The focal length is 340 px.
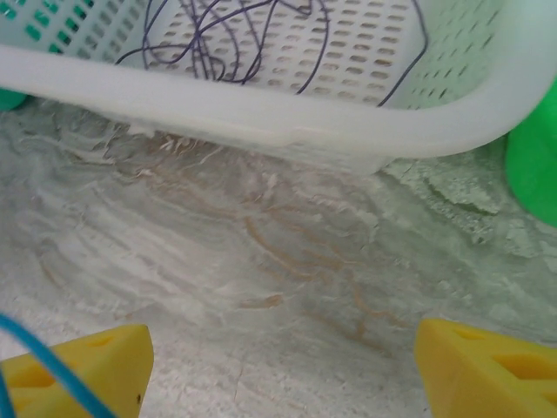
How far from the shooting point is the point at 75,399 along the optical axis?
6.2 cm

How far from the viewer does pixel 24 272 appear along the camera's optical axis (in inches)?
8.37

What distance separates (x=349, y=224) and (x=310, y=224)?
2.2cm

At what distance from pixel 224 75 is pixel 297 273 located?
14.1 centimetres

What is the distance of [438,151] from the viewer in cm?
8.5

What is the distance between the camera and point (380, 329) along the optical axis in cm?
16.7

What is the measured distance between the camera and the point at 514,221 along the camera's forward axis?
0.17m

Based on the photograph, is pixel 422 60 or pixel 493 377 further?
pixel 422 60

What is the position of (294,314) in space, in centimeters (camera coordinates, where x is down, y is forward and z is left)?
(5.5, 17.7, -0.8)

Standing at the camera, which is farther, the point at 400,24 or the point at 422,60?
the point at 400,24

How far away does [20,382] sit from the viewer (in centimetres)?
6.7

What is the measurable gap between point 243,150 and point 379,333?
0.431 feet

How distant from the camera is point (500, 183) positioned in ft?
0.59

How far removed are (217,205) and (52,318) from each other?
117mm

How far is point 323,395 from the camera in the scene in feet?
0.53

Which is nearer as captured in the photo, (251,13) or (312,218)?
(312,218)

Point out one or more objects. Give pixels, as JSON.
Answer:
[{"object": "blue cable", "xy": [50, 360]}]

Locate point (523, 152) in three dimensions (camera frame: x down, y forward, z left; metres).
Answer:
(-0.025, 0.147, -0.107)
